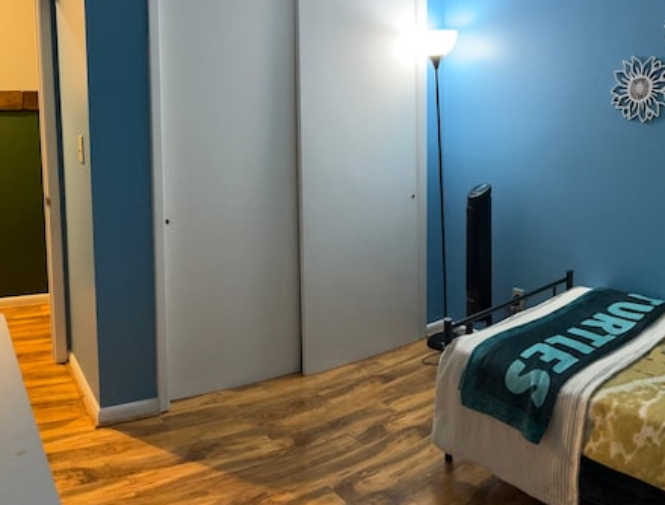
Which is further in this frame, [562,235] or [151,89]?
[562,235]

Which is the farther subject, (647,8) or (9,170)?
(9,170)

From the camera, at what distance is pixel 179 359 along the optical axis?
337 cm

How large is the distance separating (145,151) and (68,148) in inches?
28.1

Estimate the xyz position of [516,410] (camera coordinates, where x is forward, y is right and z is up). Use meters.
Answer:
(2.46, 0.64, -0.55)

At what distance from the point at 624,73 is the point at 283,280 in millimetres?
1934

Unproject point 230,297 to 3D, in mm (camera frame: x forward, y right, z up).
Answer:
(3476, -510, -221)

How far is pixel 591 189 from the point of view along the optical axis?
3.47m

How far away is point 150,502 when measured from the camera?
2559 millimetres

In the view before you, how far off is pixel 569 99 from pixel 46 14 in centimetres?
276

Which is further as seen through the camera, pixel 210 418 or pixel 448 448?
pixel 210 418

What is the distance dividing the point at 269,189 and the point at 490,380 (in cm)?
153

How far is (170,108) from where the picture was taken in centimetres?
317

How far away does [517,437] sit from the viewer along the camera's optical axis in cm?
247

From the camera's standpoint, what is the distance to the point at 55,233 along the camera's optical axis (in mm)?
3839

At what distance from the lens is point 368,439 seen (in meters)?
3.05

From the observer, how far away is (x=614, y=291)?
336 centimetres

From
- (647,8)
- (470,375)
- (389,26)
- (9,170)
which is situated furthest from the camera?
(9,170)

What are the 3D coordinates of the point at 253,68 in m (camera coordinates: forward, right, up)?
(3.38, -0.39, 0.90)

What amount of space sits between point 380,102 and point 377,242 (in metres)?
0.78

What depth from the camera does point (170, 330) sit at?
333 cm

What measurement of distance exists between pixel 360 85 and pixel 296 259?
0.99 m

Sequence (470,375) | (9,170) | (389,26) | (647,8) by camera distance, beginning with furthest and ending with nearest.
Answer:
(9,170), (389,26), (647,8), (470,375)
